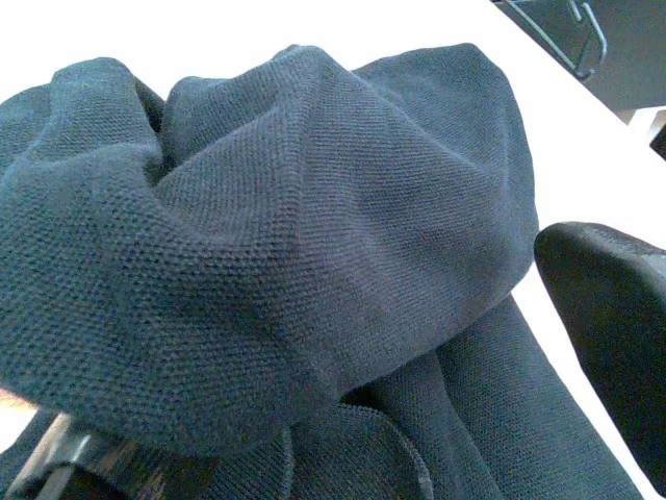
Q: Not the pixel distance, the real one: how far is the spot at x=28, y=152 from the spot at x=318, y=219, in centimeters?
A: About 4.8 cm, straight-line.
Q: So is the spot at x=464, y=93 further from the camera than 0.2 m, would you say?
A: no
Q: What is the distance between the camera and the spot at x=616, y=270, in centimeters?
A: Close to 7.2 cm.
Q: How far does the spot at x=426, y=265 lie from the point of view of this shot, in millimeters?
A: Close to 83 mm.
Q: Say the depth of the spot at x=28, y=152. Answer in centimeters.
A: I'd estimate 6.6 cm.
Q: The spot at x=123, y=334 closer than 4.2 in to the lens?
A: yes
